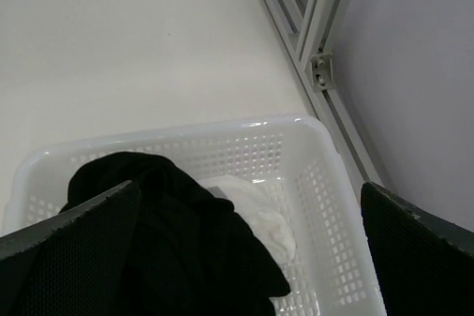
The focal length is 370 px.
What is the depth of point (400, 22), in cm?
41.1
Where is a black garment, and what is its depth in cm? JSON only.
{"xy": [200, 278], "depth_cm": 30.6}
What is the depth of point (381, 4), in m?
0.436
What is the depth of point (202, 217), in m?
0.348
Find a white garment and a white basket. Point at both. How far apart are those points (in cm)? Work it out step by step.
White garment: pixel (254, 204), depth: about 46.5 cm
White basket: pixel (332, 315), depth: about 40.2 cm
Offset across the image: about 14.0 cm
Depth offset = 46.5 - 40.2 = 6.3 cm
Straight-line distance = sqrt(offset across the image^2 + depth offset^2) = sqrt(14.0^2 + 6.3^2) = 15.4 cm
